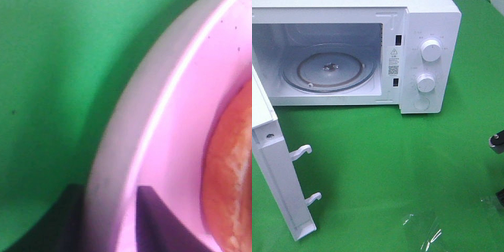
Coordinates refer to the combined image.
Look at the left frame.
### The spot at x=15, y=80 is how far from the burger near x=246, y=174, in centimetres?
8.8 centimetres

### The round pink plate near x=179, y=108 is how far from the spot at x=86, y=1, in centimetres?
5.0 centimetres

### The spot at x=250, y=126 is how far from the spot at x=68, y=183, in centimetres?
6.8 centimetres

